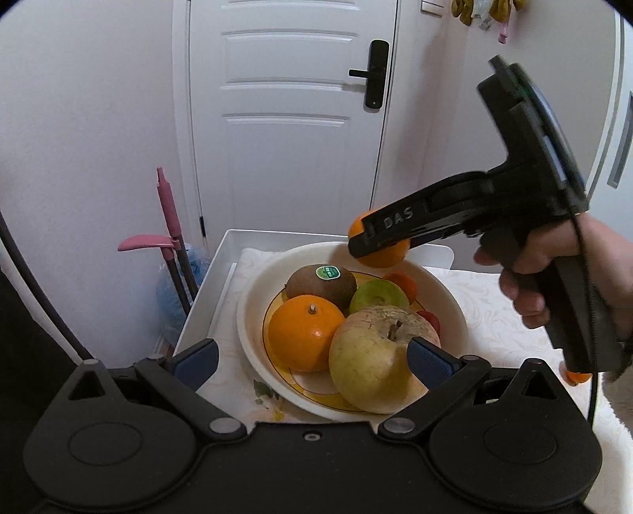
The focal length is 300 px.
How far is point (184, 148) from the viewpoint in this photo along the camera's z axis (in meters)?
1.037

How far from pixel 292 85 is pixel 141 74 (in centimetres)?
53.5

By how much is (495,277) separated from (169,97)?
3.758 feet

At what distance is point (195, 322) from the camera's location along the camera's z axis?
22.0 centimetres

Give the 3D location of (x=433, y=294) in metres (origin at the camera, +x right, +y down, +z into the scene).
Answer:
(0.119, 0.021, 0.274)

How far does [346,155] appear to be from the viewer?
1080 mm

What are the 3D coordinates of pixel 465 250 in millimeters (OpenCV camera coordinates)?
(449, -68, 782)

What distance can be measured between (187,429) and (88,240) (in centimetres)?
75.8

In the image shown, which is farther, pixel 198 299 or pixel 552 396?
pixel 198 299

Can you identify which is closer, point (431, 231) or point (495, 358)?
point (431, 231)

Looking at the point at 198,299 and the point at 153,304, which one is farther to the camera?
the point at 153,304

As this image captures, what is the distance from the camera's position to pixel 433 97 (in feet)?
2.956

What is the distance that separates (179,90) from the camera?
0.879 m

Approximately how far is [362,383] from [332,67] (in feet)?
3.489

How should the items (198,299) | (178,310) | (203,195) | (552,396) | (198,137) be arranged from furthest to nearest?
(203,195), (198,137), (178,310), (198,299), (552,396)

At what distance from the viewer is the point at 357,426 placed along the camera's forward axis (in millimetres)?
61

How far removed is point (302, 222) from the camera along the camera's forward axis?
4.213 feet

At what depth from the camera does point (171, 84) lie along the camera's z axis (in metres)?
0.846

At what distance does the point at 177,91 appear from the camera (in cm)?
88.0

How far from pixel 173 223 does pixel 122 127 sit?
0.525 metres

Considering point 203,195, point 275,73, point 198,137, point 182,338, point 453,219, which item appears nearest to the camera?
point 453,219

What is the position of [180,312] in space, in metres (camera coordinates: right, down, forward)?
(-0.387, 0.112, 0.799)

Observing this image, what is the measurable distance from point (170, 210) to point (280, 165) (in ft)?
2.619
